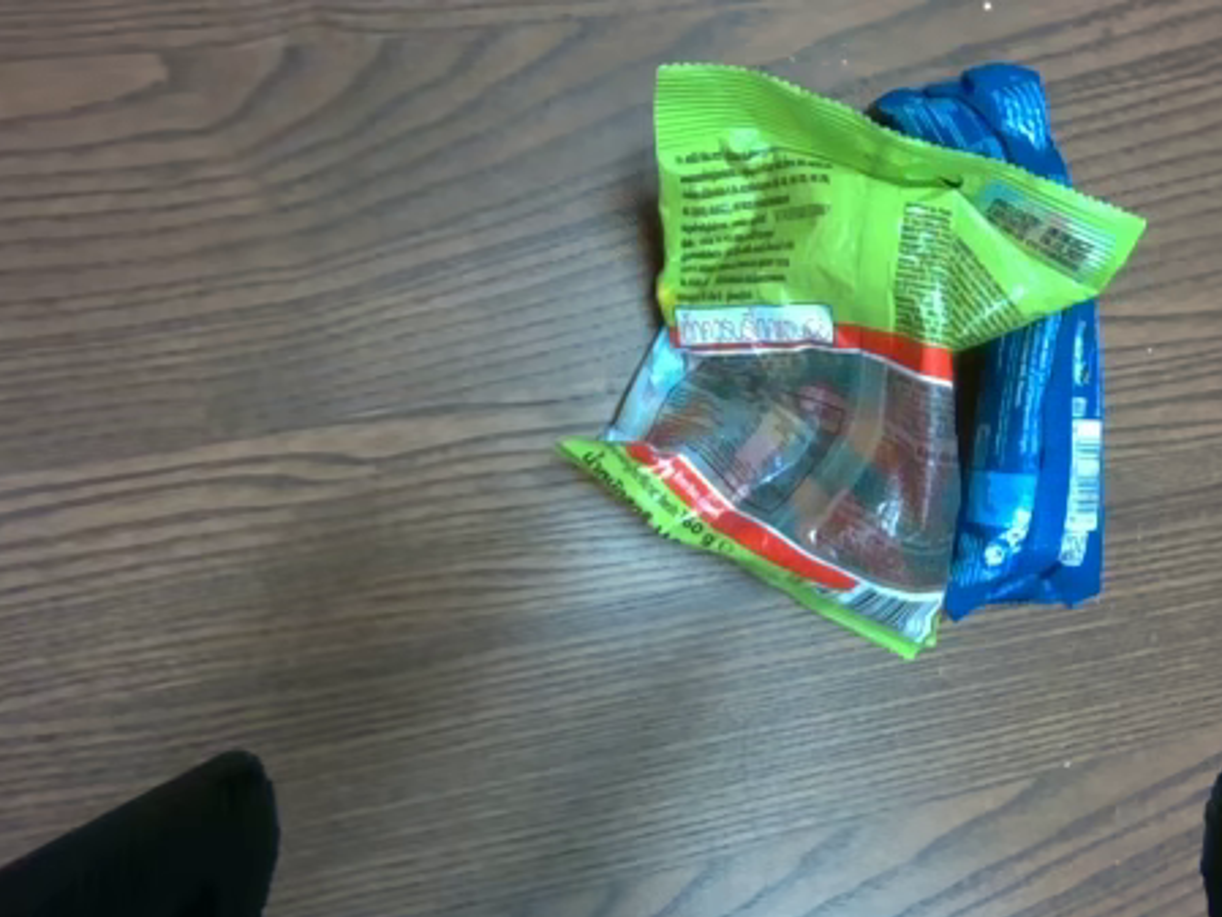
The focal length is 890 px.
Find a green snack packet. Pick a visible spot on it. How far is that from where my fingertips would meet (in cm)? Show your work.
Where the fingertips would meet: pixel (719, 806), depth ≈ 9.5 cm
Green snack packet: pixel (866, 246), depth ≈ 24.7 cm
Ahead = object depth - fingertip depth = 24.7 - 9.5 = 15.2 cm
Right of the fingertips ≈ 4.0 cm
Down from the fingertips ≈ -10.3 cm
Distance = √(ahead² + right² + down²) = √(15.2² + 4.0² + (-10.3)²) = 18.8 cm
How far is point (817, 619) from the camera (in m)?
0.301
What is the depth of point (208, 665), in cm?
26.7
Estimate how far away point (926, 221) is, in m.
0.243
